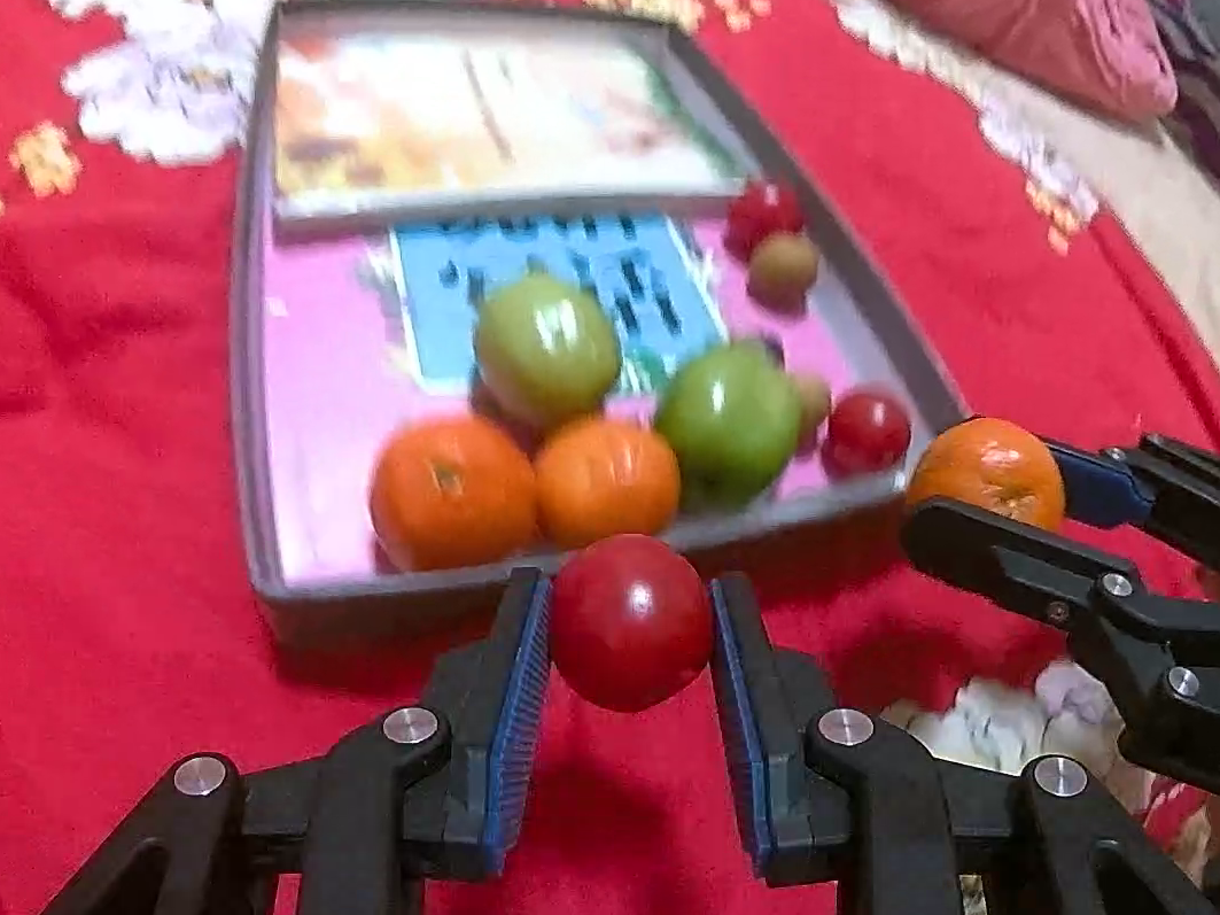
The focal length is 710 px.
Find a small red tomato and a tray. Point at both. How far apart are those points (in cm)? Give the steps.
Small red tomato: at (628, 609), depth ≈ 10.9 cm
Tray: at (335, 334), depth ≈ 21.0 cm
Gap in the image plane ≈ 10.9 cm
Depth gap = 21.0 - 10.9 = 10.1 cm
Straight-line distance = sqrt(gap in the image plane^2 + depth gap^2) = sqrt(10.9^2 + 10.1^2) = 14.9 cm
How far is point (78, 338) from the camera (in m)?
0.181
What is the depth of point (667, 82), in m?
0.358
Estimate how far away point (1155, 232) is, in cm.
51.2
